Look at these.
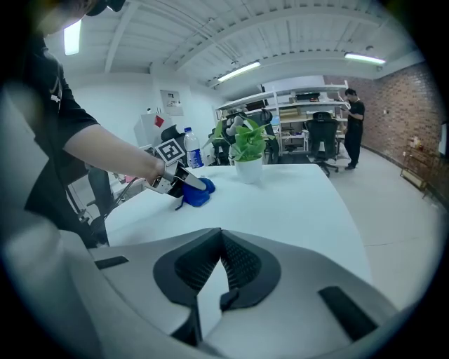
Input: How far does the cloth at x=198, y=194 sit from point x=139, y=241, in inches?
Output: about 8.2 inches
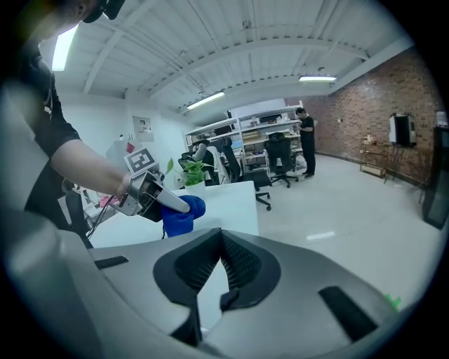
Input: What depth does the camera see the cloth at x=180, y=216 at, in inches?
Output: about 8.1 inches
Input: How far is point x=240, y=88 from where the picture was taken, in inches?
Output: about 106.8 inches
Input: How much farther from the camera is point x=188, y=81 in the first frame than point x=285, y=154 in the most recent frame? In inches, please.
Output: 15.0 inches
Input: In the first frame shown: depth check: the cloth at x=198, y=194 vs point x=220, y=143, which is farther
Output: point x=220, y=143
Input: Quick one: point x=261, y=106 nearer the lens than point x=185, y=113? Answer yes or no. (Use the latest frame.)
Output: no
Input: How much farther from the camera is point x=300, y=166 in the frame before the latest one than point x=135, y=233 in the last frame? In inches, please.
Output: 3.5 inches
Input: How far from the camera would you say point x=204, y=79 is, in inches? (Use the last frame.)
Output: about 85.1 inches
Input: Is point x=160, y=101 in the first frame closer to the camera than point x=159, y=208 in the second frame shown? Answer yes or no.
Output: no
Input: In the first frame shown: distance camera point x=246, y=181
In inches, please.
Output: about 13.5 inches
